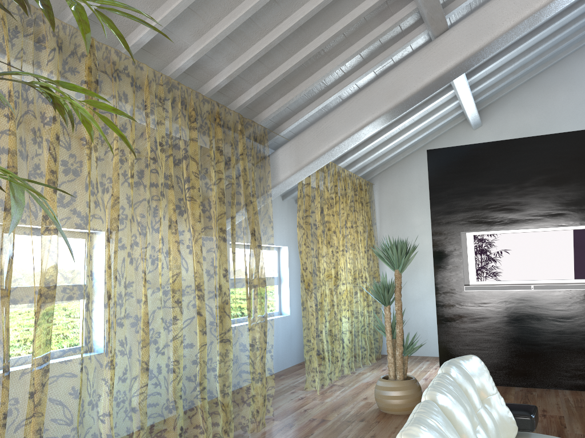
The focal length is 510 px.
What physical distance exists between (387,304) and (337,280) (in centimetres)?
1020

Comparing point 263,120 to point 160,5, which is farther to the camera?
point 263,120

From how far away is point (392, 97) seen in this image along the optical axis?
4.39 m

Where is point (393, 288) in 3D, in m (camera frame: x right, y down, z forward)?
(0.89, 0.62, 4.50)

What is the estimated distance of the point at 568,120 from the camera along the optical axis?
673cm

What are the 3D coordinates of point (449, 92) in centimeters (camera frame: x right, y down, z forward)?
(188, -152, 606)

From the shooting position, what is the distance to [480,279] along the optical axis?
541 cm

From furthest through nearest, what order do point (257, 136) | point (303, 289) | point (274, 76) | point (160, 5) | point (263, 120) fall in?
point (303, 289), point (257, 136), point (263, 120), point (274, 76), point (160, 5)

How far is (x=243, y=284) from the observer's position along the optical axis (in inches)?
361

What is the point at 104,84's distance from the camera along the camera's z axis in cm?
756

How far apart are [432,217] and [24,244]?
5570 mm

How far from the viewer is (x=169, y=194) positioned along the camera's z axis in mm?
11742

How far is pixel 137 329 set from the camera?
6900 millimetres

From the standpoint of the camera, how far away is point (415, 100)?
4.48m

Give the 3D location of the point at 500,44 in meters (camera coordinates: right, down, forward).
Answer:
(1.74, -1.46, 4.22)

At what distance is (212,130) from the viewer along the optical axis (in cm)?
808

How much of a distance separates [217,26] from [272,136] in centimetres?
180

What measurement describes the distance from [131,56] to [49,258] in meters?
16.2

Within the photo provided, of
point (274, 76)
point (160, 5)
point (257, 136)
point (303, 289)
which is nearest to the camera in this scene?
point (160, 5)

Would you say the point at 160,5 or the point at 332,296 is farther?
the point at 332,296

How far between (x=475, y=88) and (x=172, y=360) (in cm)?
555

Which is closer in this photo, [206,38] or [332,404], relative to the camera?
[206,38]

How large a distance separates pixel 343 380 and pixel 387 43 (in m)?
3.65
